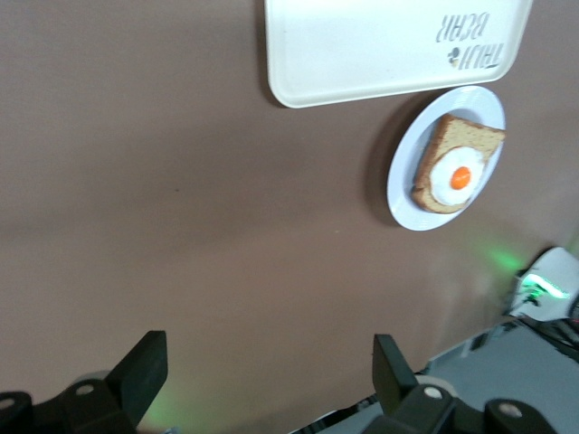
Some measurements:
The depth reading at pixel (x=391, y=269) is 62.3 cm.
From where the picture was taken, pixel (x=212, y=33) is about 32.5 cm away.
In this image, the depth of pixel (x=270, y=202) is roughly 44.1 cm.
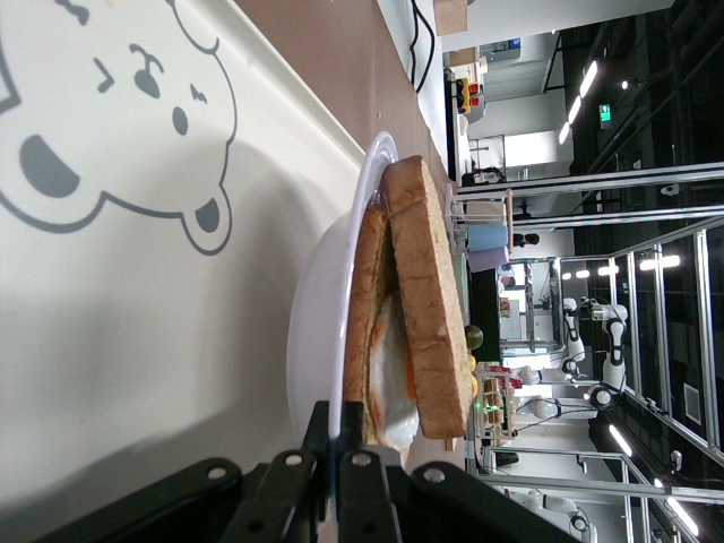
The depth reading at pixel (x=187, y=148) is 17.5 cm.
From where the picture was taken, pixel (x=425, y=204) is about 19.9 cm away.
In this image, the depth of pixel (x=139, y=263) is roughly 14.8 cm.
